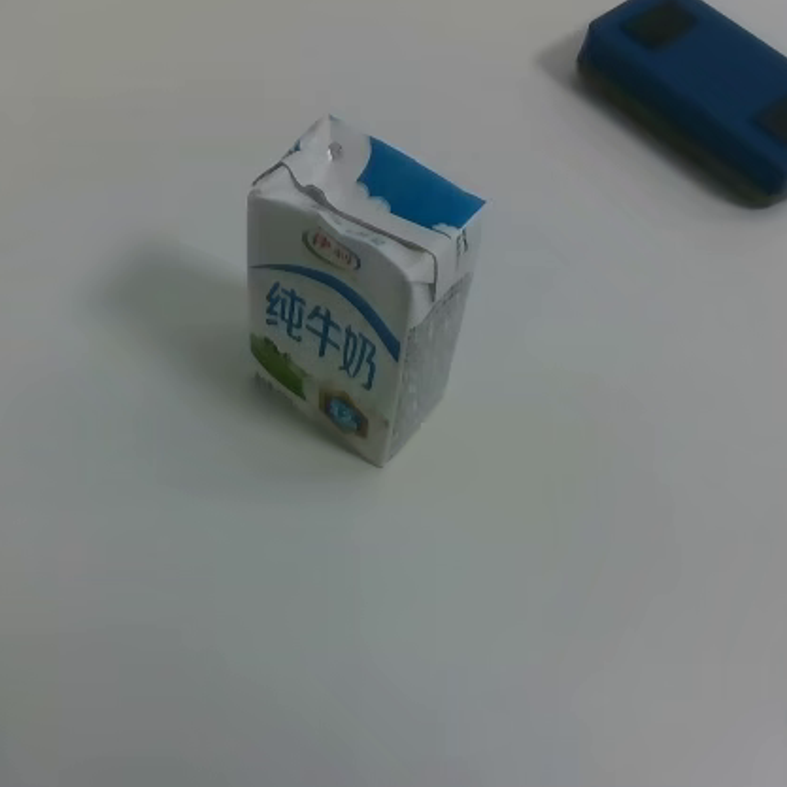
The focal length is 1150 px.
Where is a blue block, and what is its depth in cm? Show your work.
Pixel: (720, 93)
Edge pixels: (676, 151), (753, 37)
Size in pixels = sqrt((753 - 676)**2 + (151 - 37)**2) = 138 px
True size ~ 6.1 cm
Distance = focal length * true size / size in pixels = 1150 * 6.1 / 138 = 50.8 cm
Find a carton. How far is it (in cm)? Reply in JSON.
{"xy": [357, 318], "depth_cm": 36.2}
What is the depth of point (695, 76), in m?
0.491
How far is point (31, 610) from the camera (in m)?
0.379
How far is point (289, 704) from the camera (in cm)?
36.4
